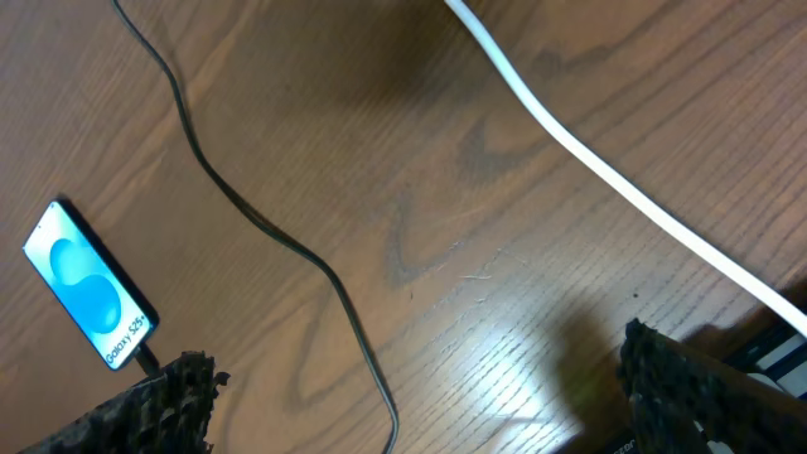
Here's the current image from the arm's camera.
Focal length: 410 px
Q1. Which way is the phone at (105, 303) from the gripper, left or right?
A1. Left

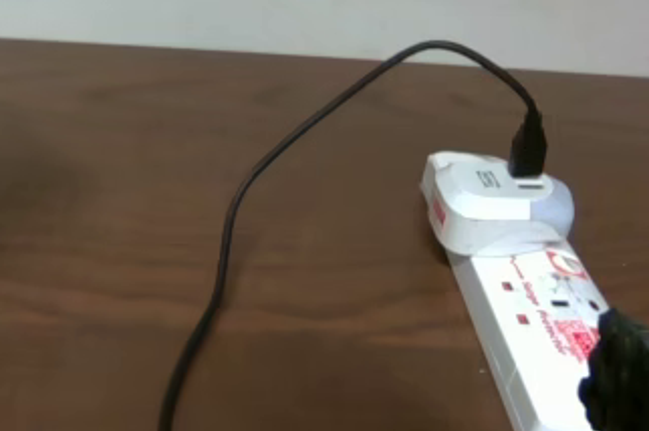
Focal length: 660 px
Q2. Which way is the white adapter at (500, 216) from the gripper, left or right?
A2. Right

